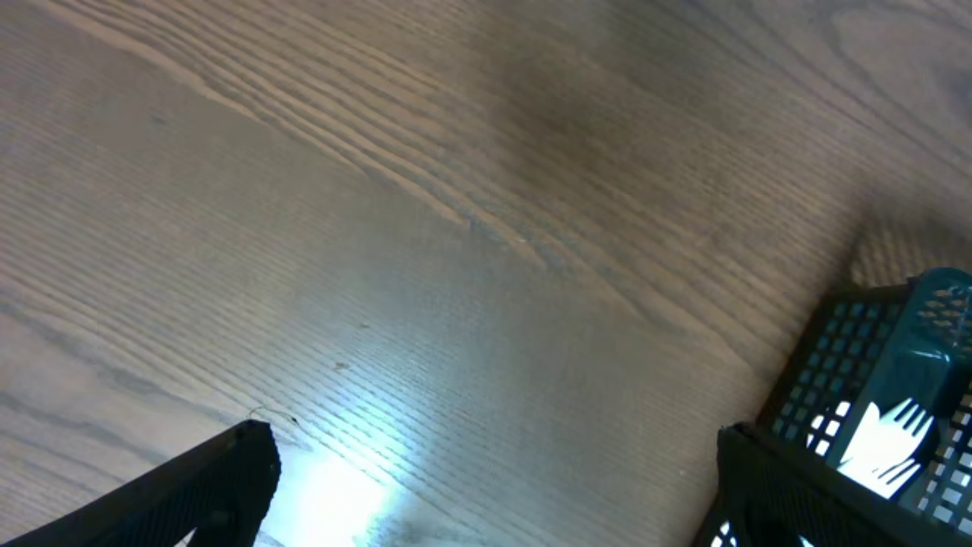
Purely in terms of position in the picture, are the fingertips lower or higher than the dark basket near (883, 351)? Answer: Lower.
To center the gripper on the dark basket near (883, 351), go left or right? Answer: Right.
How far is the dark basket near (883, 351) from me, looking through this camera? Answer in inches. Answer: 10.3 inches.
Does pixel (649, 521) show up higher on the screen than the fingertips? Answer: No.
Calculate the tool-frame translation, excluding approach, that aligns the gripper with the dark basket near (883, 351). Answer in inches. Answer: Right 8.3 inches, down 3.2 inches.
